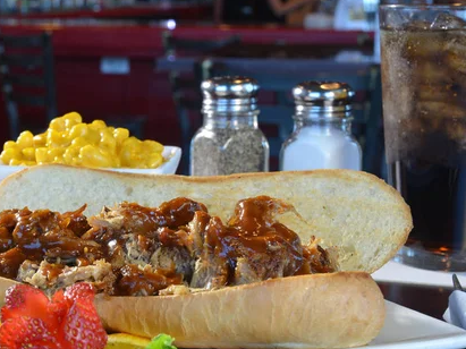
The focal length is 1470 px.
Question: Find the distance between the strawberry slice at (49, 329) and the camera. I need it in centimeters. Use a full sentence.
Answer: The range from the camera to the strawberry slice at (49, 329) is 53.0 centimeters.

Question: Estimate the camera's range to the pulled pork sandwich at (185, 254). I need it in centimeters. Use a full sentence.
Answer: From where the picture was taken, the pulled pork sandwich at (185, 254) is about 62.2 centimeters away.

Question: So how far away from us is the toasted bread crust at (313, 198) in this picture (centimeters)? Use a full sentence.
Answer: From the viewpoint of this photo, the toasted bread crust at (313, 198) is 67.1 centimeters away.

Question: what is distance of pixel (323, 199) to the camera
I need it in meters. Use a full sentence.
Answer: Pixel (323, 199) lies at roughly 0.671 meters from the camera.

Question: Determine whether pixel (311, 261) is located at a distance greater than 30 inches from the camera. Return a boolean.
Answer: False

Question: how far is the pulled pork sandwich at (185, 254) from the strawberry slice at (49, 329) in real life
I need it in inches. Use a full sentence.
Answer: Measured in 3D, the distance from the strawberry slice at (49, 329) to the pulled pork sandwich at (185, 254) is 4.3 inches.

